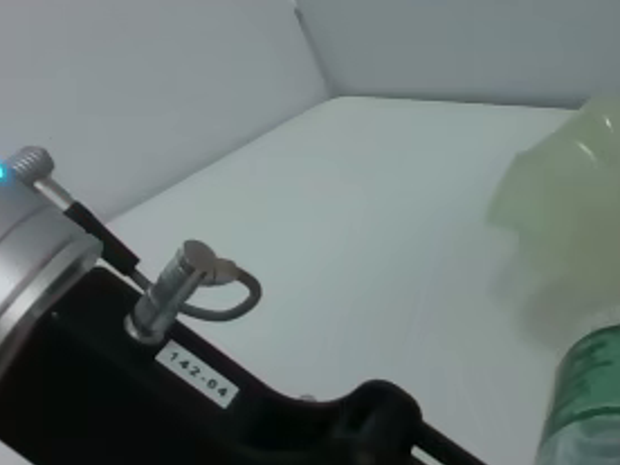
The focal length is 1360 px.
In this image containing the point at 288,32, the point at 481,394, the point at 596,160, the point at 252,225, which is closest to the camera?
the point at 481,394

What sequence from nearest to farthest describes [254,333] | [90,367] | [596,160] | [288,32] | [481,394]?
[90,367]
[481,394]
[596,160]
[254,333]
[288,32]

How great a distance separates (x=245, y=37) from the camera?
3.561 feet

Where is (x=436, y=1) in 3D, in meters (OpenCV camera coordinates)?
(0.088, -0.161, 0.937)

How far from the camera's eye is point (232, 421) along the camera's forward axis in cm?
31.7

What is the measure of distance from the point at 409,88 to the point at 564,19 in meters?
0.211

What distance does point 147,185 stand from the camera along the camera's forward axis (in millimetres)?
1068

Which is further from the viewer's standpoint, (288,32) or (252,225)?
(288,32)

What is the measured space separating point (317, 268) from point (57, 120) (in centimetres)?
31.5

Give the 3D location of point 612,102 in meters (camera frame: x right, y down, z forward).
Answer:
(0.154, -0.067, 0.683)

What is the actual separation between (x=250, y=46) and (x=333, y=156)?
0.160 metres

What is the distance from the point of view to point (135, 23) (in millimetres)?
1041

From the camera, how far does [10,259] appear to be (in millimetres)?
319

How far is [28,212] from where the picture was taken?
33.1cm

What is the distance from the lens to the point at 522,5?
86.2 centimetres

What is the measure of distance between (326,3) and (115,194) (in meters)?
0.218

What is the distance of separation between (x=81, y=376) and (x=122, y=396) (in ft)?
0.034

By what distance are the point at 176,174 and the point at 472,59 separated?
0.268 meters

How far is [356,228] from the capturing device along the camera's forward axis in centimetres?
83.3

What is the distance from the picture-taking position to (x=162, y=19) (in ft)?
3.446

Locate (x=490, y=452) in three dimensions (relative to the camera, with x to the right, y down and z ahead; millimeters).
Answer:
(72, 88, 543)

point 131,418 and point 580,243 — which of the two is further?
point 580,243

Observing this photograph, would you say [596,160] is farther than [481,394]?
Yes
